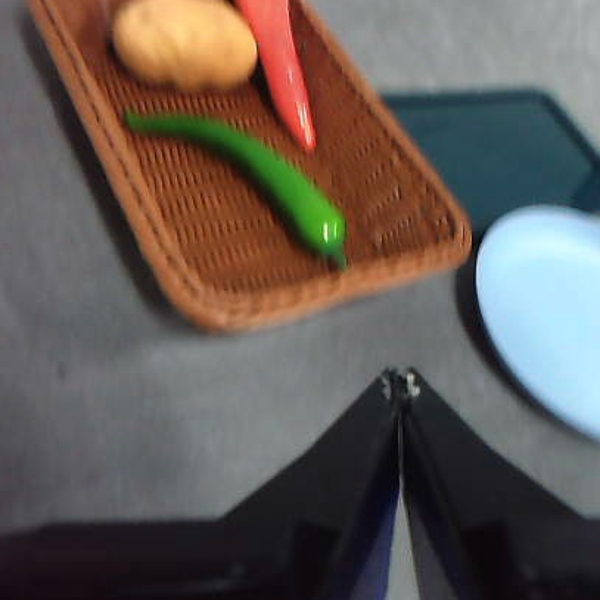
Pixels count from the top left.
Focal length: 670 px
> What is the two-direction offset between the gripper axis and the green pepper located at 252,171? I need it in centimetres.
left 9.4 cm, down 2.7 cm
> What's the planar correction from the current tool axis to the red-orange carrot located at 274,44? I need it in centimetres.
left 8.9 cm, up 4.6 cm
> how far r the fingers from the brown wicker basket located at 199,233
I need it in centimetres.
30.1 cm
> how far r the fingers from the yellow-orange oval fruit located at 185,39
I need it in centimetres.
36.8 cm
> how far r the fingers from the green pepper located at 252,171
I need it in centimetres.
31.7 cm
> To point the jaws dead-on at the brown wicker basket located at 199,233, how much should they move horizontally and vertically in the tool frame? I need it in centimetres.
left 12.1 cm, down 5.7 cm
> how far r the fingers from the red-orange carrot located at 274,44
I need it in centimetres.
39.4 cm
